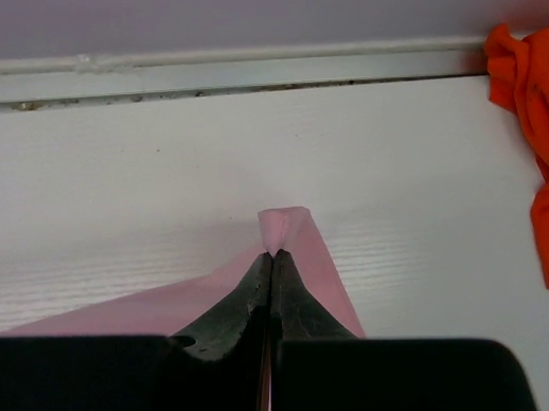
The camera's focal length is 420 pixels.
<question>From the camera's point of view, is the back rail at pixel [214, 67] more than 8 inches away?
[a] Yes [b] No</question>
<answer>a</answer>
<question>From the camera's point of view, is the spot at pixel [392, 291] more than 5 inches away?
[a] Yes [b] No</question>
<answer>a</answer>
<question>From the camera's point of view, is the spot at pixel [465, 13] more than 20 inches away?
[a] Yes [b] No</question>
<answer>b</answer>
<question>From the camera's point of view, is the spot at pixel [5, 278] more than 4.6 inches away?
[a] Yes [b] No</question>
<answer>a</answer>
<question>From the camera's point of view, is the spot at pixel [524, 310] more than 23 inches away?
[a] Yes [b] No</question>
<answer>b</answer>
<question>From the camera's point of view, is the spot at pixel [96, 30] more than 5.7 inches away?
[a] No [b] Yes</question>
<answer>b</answer>
